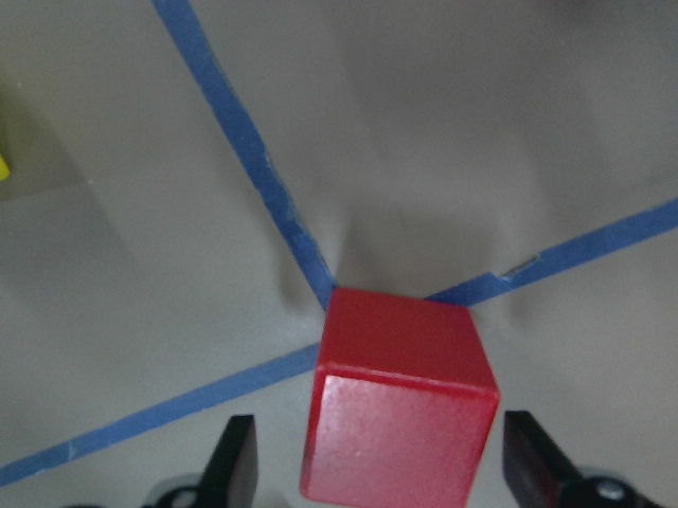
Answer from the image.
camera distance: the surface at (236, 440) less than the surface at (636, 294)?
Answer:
Yes
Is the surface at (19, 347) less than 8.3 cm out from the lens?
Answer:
No
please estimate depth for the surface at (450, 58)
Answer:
14.3 cm
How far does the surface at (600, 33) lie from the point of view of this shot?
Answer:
13.7 cm
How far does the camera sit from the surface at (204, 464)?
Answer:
20.8 cm
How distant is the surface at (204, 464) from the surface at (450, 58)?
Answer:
18.5 cm
